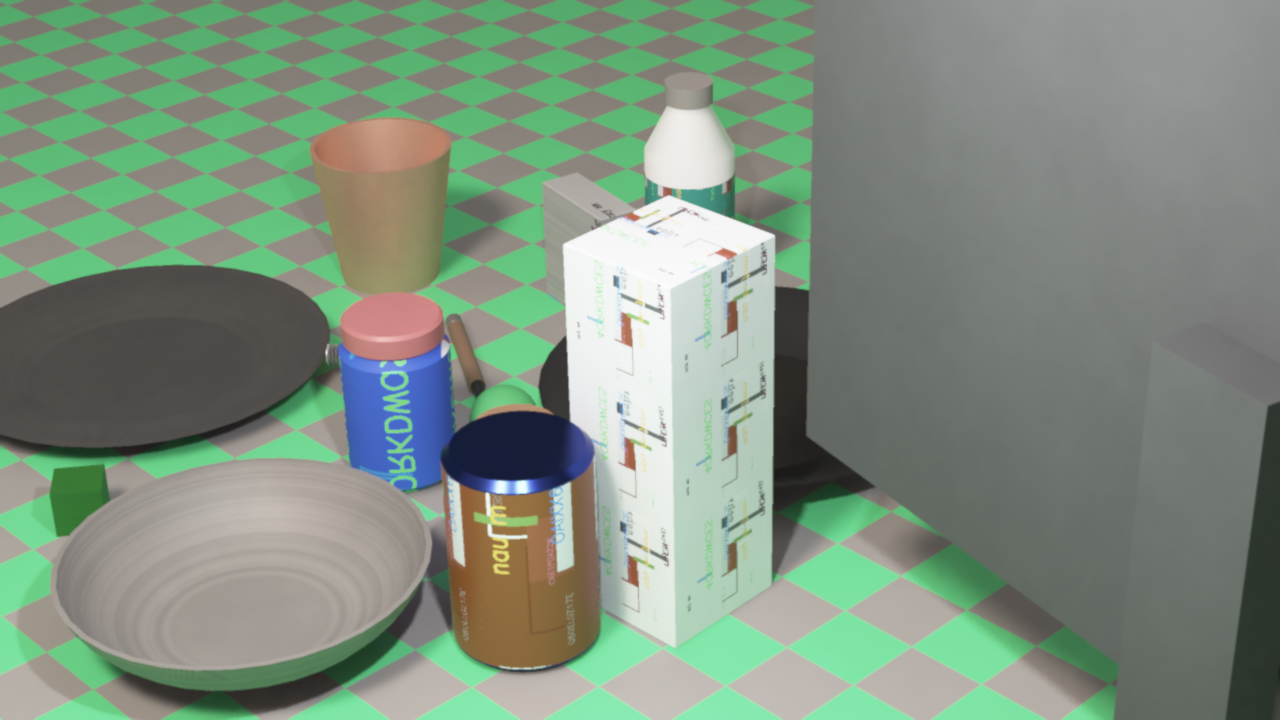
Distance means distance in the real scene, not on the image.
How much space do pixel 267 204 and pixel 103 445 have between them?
0.361 m

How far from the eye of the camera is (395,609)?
1.057 meters

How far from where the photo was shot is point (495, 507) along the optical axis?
103.3 centimetres

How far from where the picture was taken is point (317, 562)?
1.158 meters

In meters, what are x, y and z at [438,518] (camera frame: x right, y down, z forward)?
(-0.110, 0.086, 1.205)

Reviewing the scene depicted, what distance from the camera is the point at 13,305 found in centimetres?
140.2

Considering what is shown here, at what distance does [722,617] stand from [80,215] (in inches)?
26.09

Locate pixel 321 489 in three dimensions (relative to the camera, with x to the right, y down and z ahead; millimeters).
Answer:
(-169, 69, 1174)

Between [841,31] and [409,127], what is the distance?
572mm

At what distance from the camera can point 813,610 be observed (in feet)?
3.684

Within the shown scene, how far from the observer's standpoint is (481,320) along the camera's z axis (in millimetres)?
1407

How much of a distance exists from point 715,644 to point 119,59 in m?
0.948

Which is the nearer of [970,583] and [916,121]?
[916,121]

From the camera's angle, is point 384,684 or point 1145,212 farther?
point 384,684

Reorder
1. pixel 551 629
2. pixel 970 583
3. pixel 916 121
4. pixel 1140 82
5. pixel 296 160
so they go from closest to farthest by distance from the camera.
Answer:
pixel 1140 82 < pixel 916 121 < pixel 551 629 < pixel 970 583 < pixel 296 160

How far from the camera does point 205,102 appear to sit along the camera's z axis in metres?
1.739

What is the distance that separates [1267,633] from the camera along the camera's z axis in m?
0.796
